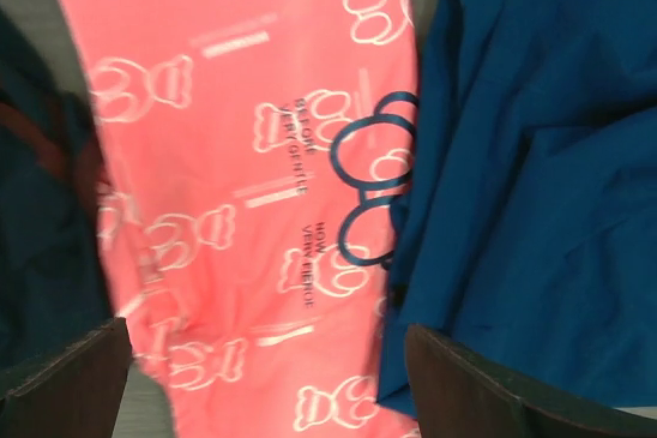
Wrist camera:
Query: Does the cloth located at (x=255, y=109) sit left of your fingertips? Answer yes or no.
Result: Yes.
Query: Does steering the gripper right carry it away from the blue garment located at (x=525, y=257)? Answer yes or no.
Result: No.
Query: Would going 100 mm forward leave the gripper's fingertips short of the cloth located at (x=255, y=109)? Answer yes or no.
Result: Yes.
Query: To get to the blue garment located at (x=525, y=257), does the cloth located at (x=255, y=109) need to travel up or down in the frame?
Result: Down.
